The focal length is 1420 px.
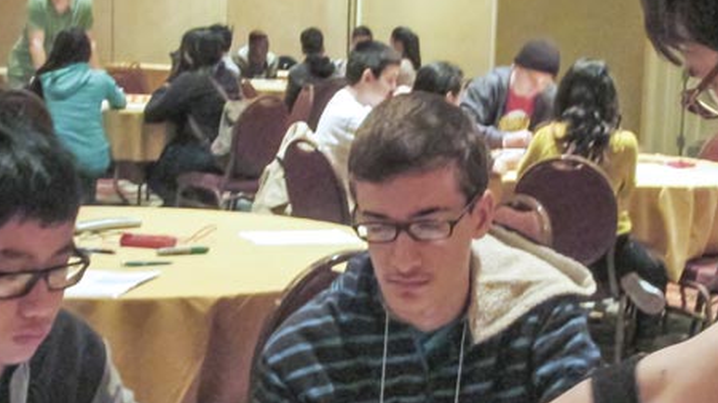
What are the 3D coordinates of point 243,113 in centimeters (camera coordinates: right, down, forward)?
(-65, -49, 803)

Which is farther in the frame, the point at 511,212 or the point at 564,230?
the point at 564,230

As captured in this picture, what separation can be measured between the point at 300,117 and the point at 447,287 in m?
7.74

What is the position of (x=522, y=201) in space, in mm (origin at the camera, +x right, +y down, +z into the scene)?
(434, 0, 3759)

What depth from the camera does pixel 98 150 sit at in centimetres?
834

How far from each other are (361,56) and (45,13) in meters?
4.27

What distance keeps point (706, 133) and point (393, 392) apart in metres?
9.47

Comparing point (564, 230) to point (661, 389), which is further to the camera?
point (564, 230)

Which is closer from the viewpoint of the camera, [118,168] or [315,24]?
[118,168]

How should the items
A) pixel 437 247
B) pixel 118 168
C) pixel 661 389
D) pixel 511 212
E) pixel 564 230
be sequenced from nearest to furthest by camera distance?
1. pixel 661 389
2. pixel 437 247
3. pixel 511 212
4. pixel 564 230
5. pixel 118 168

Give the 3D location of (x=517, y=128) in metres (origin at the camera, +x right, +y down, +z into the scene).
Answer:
(0.89, -0.41, 7.92)

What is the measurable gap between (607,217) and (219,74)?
15.0ft

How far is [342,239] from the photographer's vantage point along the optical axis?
4.30m

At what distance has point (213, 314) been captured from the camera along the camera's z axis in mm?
3363

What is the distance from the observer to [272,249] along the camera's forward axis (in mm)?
4044

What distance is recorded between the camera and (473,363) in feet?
7.11

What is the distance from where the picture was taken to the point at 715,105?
1.14m

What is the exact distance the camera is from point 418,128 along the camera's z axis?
2.23m

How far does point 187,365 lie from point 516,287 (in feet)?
4.44

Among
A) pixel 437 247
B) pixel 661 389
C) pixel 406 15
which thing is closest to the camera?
pixel 661 389

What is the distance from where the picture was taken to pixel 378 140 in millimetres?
2220

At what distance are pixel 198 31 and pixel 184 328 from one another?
606 cm

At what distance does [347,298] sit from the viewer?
2226mm
